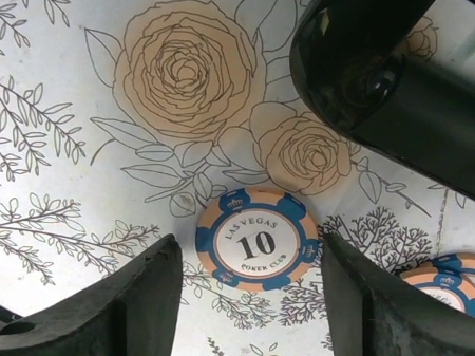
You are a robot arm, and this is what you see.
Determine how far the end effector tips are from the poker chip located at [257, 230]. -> 0.3 inches
